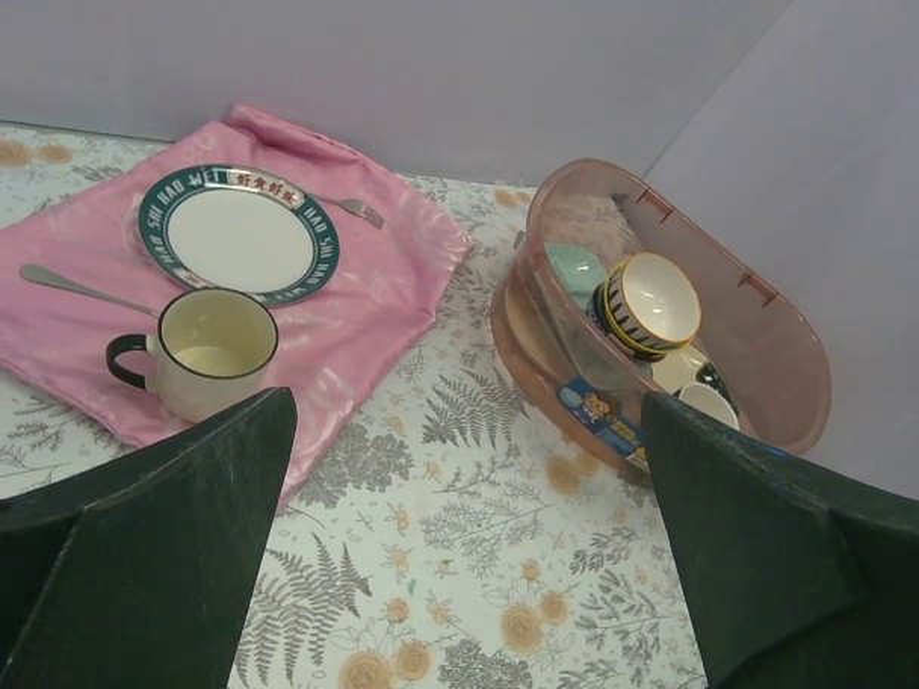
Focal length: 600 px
How far must the fingertips go to be at the mug @ (213, 348)?
A. 11.5 inches
B. 26.9 inches
C. 17.6 inches
D. 7.5 inches
C
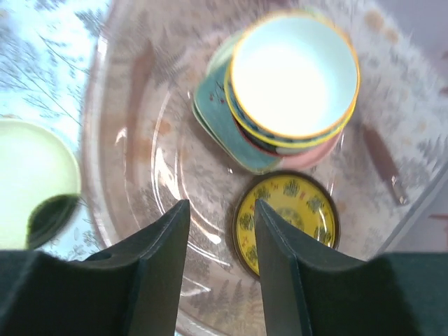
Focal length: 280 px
How far must the fingertips go to be at the cream bowl @ (295, 68)?
A. 6.5 inches
B. 4.3 inches
A
